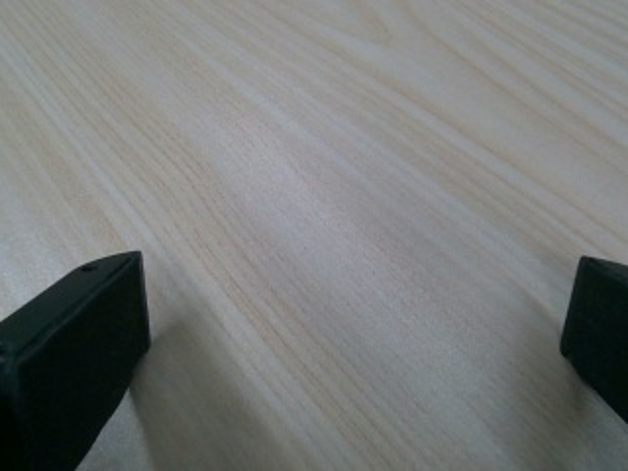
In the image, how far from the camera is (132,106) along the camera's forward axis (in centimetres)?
12.9

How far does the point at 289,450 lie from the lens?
0.284ft

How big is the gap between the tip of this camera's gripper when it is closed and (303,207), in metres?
0.018

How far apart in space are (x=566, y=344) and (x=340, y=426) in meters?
0.053

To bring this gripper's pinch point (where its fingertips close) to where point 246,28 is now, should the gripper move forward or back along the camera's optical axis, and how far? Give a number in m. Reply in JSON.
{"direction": "forward", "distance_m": 0.033}

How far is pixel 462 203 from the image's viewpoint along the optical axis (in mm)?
114

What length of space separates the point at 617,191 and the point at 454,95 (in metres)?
0.053

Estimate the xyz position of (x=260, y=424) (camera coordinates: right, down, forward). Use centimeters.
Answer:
(-1.1, 4.0, 8.9)

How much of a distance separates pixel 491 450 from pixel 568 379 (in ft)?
0.079

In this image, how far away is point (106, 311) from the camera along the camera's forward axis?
6.5cm

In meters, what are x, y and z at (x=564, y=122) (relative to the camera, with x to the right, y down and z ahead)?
(0.074, -0.034, 0.126)

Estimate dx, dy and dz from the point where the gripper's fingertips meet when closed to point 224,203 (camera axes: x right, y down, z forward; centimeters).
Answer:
(-3.2, -1.5, 0.1)

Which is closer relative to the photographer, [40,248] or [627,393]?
[627,393]

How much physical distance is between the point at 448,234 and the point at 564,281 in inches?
1.16

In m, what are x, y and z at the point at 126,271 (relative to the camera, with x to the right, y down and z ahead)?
(-0.031, 0.006, 0.071)

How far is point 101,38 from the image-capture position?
143 mm

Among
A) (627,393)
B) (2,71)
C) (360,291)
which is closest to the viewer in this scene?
(627,393)

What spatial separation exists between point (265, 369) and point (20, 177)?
3.46 inches

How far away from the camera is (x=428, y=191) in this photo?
11.5cm

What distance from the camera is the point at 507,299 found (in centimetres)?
10.1

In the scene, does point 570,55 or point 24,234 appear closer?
point 24,234

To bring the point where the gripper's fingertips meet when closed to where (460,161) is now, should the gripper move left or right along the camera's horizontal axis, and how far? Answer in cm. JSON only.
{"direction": "right", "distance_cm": 3.3}

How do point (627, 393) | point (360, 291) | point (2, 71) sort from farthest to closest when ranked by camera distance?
point (2, 71)
point (360, 291)
point (627, 393)

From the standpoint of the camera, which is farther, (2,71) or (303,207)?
(2,71)

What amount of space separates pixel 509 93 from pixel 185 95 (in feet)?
0.329

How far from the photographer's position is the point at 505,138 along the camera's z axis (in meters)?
0.124

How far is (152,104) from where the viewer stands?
0.129 metres
